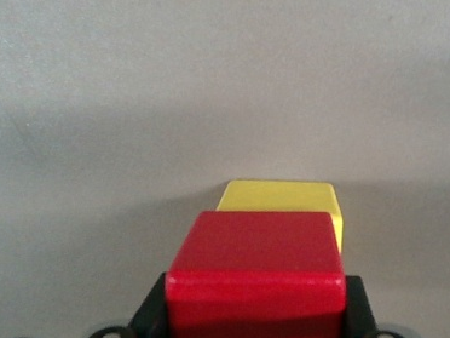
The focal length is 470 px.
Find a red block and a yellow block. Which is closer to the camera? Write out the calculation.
Red block: at (255, 281), depth ≈ 12.7 cm
Yellow block: at (244, 195), depth ≈ 21.1 cm
Comparison: 12.7 < 21.1
Closer: red block
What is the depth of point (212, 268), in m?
0.130
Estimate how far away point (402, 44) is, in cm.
21.9
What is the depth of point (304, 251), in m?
0.141
